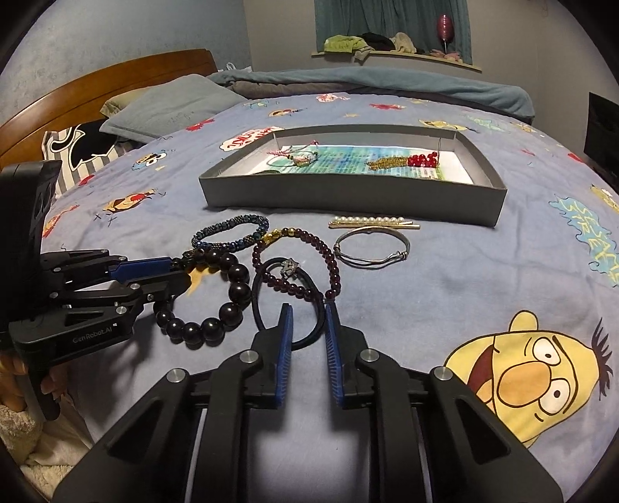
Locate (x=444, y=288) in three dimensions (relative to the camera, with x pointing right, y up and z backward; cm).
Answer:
(7.7, -2.0, -11.6)

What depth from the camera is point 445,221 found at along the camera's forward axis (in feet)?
0.539

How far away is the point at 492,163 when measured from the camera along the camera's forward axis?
0.248m

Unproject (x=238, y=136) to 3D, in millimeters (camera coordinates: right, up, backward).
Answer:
(-157, 269, -484)

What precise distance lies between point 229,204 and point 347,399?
0.216m

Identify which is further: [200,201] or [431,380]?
[200,201]

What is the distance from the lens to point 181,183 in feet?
1.048

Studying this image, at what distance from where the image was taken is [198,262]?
0.175 metres

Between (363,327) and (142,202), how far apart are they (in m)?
0.331

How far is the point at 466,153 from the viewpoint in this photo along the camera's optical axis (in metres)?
0.226

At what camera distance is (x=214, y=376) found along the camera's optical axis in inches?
2.55

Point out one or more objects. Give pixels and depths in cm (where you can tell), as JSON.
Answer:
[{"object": "grey tray", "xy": [348, 193], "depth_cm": 18.2}, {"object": "pearl clip", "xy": [373, 221], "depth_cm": 17.2}, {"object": "silver bangle", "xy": [371, 247]}, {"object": "big black bead bracelet", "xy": [232, 294]}, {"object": "purple bead bracelet", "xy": [310, 263]}, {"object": "wooden headboard", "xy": [96, 88]}]

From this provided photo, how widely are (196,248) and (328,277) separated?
0.366 ft

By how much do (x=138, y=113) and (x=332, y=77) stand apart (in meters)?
0.910

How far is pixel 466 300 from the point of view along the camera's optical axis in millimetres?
108

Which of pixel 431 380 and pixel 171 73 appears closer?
pixel 431 380

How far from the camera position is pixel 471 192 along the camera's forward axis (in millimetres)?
143

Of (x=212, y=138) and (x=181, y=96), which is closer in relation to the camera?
(x=212, y=138)
